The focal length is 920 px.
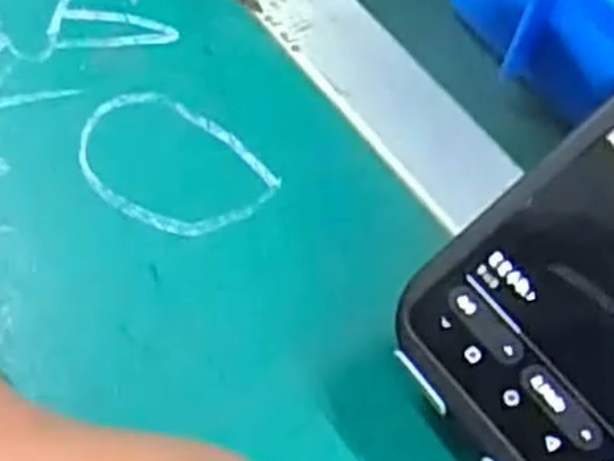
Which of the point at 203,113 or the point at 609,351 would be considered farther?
the point at 203,113

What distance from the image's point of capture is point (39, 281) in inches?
11.55

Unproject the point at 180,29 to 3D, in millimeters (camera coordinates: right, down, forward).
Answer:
(-48, -76, 346)

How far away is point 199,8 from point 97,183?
0.085 metres

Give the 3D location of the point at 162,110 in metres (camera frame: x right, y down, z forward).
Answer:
(-0.052, -0.043, 0.327)

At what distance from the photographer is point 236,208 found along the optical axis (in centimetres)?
31.2

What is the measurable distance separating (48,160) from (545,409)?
0.178 metres

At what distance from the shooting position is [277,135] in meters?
0.328

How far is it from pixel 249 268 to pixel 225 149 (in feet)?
0.152

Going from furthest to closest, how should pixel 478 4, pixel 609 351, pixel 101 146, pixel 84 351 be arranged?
pixel 478 4
pixel 101 146
pixel 84 351
pixel 609 351

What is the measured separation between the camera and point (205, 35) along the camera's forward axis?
1.130ft

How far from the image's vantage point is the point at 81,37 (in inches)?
13.36

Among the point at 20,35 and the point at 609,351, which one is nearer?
the point at 609,351

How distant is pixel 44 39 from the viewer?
0.334m

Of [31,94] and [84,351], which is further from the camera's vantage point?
[31,94]

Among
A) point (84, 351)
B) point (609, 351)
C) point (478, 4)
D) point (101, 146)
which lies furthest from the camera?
point (478, 4)

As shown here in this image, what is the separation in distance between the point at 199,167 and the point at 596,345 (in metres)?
0.140

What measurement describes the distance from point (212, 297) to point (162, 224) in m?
0.031

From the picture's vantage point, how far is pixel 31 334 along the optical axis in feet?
0.936

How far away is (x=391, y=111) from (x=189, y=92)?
0.075 meters

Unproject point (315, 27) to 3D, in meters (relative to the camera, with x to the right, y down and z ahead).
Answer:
(0.003, -0.079, 0.358)

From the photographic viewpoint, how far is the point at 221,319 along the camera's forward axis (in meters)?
0.295

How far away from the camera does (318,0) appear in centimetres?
36.3
